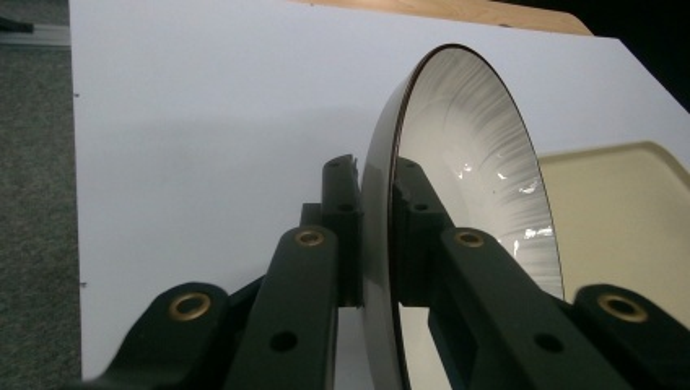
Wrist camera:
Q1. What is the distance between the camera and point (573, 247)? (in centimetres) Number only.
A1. 30.2

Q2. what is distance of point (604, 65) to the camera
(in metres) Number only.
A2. 0.537

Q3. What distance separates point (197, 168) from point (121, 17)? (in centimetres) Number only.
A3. 14.4

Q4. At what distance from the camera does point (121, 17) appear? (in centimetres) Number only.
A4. 26.2

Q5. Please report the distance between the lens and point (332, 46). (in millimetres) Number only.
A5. 332

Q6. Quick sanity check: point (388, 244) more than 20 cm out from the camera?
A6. no

